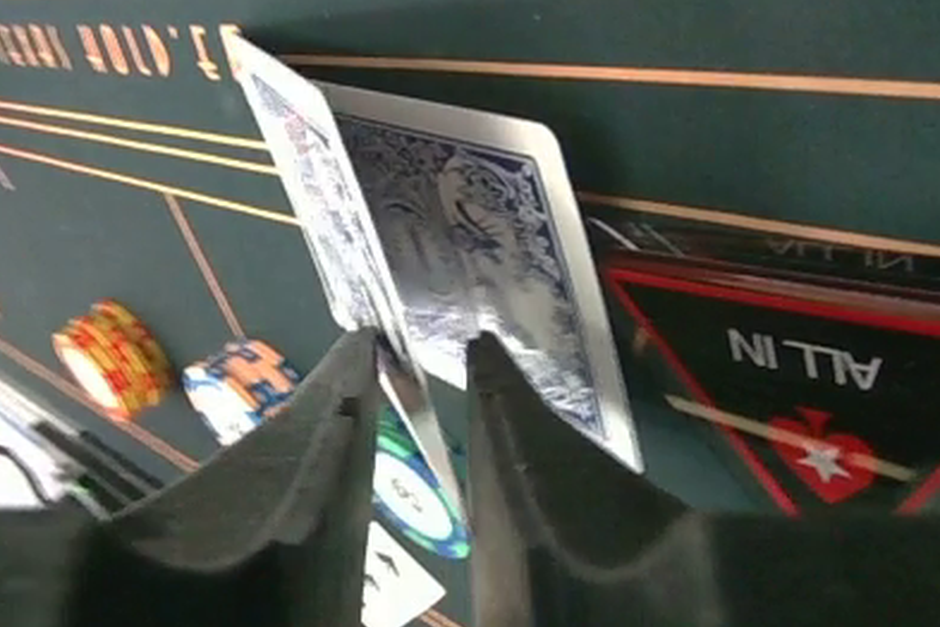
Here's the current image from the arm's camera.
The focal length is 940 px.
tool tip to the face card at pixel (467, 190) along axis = 1.6 cm
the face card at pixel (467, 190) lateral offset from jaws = Right by 0.7 cm
